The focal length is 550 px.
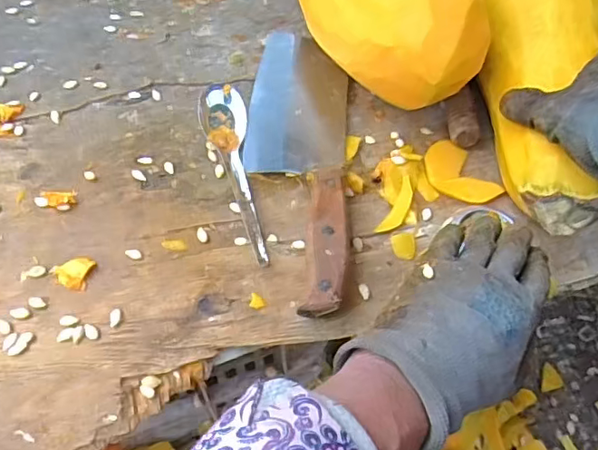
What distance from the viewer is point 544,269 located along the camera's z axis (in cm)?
35.6

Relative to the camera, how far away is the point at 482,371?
297 millimetres

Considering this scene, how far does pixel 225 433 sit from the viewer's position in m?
0.230

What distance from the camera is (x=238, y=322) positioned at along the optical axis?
0.383 metres

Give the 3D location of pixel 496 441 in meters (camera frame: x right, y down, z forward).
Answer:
(0.211, 0.231, 0.591)

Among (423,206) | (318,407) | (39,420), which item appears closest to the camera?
(318,407)

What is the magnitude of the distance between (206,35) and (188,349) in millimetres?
318

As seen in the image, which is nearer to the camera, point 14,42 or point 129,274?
point 129,274

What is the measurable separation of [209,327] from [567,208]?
26.1 centimetres

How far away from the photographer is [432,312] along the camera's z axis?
12.18 inches

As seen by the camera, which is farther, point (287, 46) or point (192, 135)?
point (287, 46)

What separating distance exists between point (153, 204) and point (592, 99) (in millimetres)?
315

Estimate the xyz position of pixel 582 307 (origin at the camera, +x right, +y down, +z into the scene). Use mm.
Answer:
(365, 106, 712)

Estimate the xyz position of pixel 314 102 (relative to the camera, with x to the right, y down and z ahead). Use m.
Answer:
(0.014, -0.109, 0.492)

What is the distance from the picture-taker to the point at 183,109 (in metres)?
0.487

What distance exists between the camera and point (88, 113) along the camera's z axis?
1.563 feet

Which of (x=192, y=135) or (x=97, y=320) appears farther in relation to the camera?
(x=192, y=135)

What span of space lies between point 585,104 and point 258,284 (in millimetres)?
246

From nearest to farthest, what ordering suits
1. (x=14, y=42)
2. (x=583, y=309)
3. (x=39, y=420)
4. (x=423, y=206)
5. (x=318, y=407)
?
(x=318, y=407) < (x=39, y=420) < (x=423, y=206) < (x=14, y=42) < (x=583, y=309)

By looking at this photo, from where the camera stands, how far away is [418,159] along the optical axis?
1.487 feet

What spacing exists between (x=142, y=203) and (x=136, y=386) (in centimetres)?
14.0

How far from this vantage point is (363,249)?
424 mm

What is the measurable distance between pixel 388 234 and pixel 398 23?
6.13 inches
